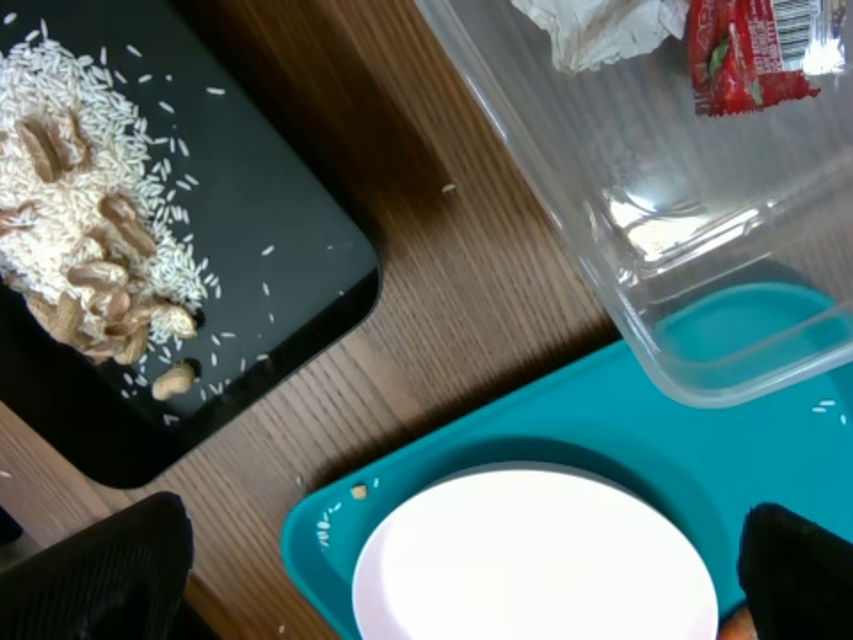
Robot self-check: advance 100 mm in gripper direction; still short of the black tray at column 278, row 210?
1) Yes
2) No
1
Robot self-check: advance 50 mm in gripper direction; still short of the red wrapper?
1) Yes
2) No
1
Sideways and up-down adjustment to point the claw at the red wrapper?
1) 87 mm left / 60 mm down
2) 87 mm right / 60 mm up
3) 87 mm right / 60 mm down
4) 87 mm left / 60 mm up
2
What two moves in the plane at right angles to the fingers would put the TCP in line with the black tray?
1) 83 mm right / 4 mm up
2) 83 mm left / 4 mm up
2
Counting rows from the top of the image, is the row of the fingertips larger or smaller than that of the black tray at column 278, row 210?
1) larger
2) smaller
1
